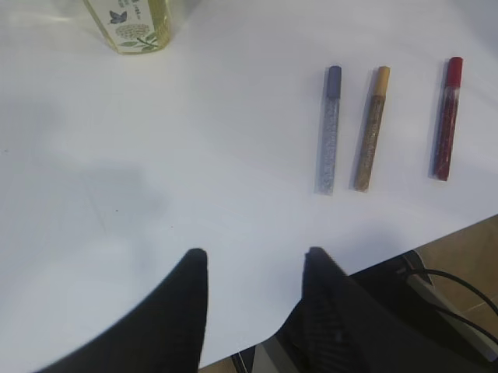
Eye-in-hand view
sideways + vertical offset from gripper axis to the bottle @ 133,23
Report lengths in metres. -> 0.101 to the left, 0.074 up
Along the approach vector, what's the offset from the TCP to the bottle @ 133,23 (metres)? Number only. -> 0.244
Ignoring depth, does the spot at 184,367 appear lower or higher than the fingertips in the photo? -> lower
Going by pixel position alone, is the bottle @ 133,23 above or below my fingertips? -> above
